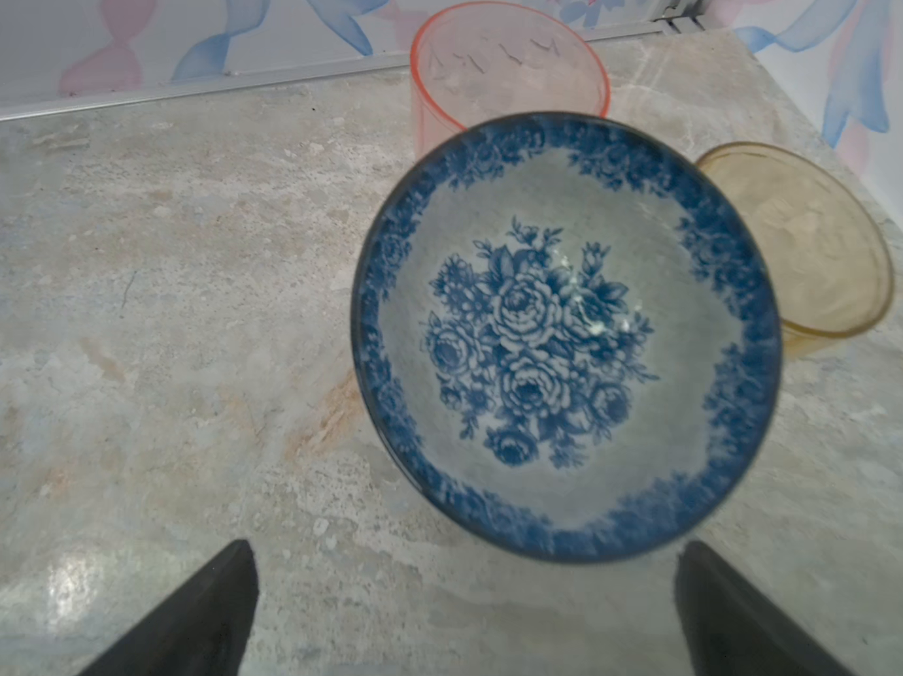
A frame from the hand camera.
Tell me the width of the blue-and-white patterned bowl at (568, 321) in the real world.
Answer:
Roughly 11.5 centimeters.
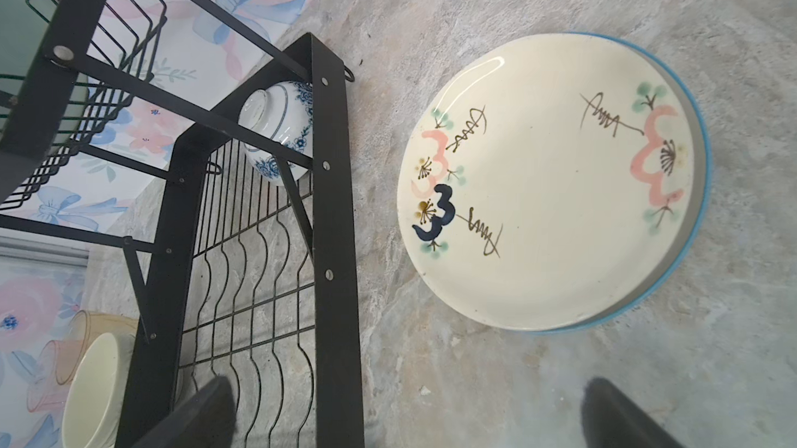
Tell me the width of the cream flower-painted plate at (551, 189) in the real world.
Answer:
Roughly 20.4 centimeters.
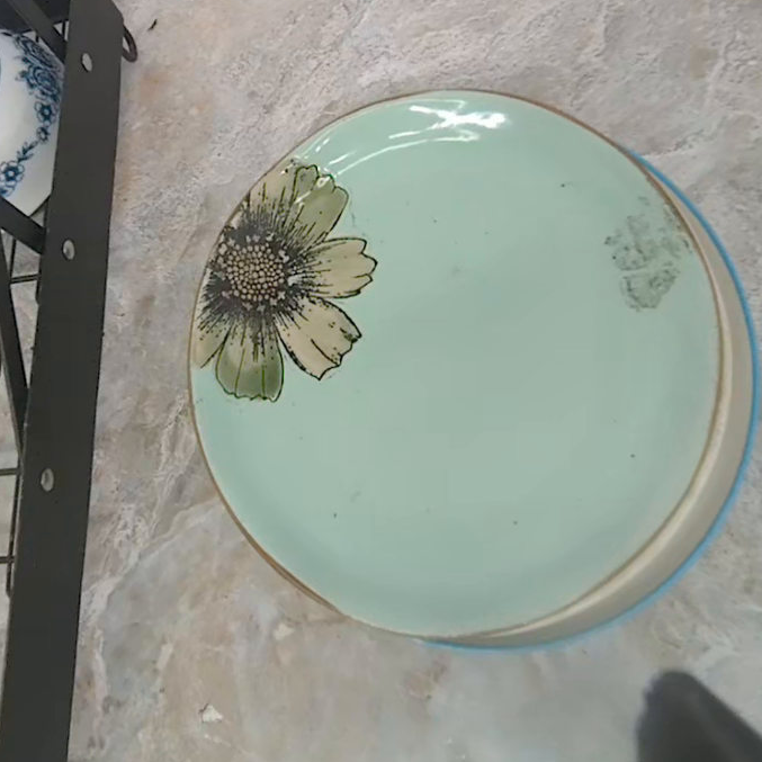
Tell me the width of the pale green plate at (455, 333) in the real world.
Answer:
Roughly 19.9 centimeters.
